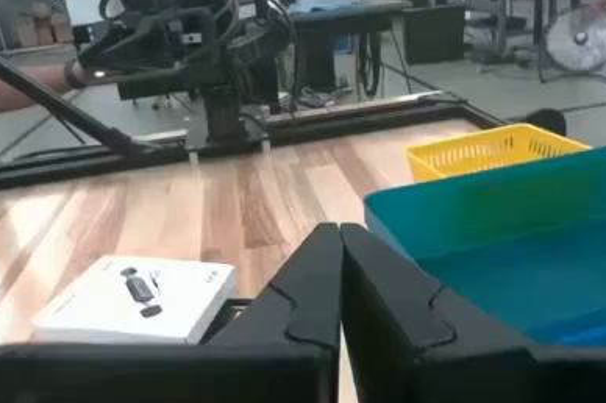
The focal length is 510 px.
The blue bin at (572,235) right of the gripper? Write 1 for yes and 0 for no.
1
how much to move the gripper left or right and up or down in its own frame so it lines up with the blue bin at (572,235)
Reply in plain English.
The in-plane displacement from the gripper axis to the blue bin at (572,235) amounts to 236 millimetres right and 165 millimetres down.
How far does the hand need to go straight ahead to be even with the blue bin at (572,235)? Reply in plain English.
For the fingertips to be even with the blue bin at (572,235), the arm must advance 297 millimetres.
